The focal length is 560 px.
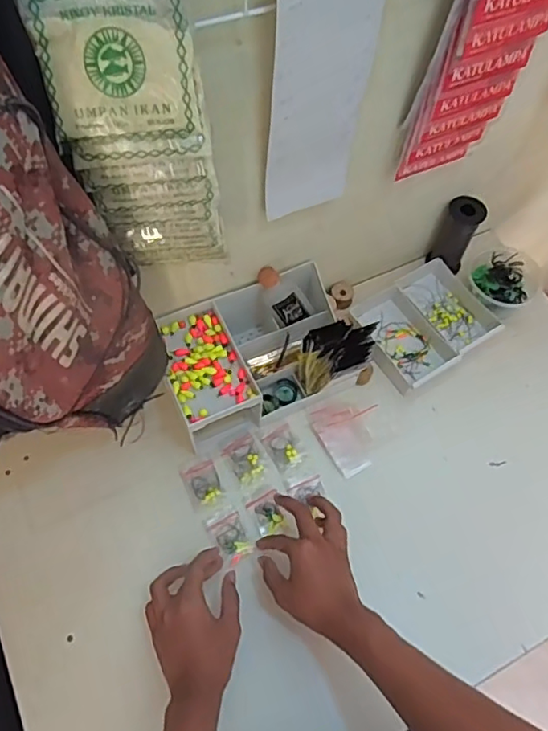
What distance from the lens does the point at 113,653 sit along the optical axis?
59.7 centimetres

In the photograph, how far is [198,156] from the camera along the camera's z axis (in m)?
0.40

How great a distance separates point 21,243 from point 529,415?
64.2cm

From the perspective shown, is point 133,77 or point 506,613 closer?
point 133,77

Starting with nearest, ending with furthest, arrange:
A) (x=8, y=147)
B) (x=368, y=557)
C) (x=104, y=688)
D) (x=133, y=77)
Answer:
1. (x=8, y=147)
2. (x=133, y=77)
3. (x=104, y=688)
4. (x=368, y=557)

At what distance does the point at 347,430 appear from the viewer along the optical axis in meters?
0.70

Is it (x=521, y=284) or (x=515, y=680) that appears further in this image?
(x=515, y=680)

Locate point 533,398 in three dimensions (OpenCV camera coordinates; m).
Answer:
(0.341, 0.043, 0.740)

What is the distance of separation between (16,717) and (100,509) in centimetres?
21.4

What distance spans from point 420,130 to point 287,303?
25.0 centimetres

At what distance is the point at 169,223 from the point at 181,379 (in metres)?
0.22

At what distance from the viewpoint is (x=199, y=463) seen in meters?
0.68

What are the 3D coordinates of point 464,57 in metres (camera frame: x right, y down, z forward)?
(0.167, -0.271, 0.497)

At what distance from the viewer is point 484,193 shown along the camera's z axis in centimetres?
80.0

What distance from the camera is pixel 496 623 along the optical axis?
632mm

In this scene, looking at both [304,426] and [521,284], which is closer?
[304,426]

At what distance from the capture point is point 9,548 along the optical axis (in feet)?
2.07

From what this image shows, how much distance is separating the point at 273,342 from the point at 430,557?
32.3cm

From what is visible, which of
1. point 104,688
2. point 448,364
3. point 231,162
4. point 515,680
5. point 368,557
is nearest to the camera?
point 231,162

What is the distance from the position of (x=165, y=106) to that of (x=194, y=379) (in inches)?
13.29

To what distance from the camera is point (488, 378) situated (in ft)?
2.43

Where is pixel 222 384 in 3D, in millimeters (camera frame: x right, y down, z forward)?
(-59, 22, 647)

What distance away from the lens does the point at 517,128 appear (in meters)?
0.68
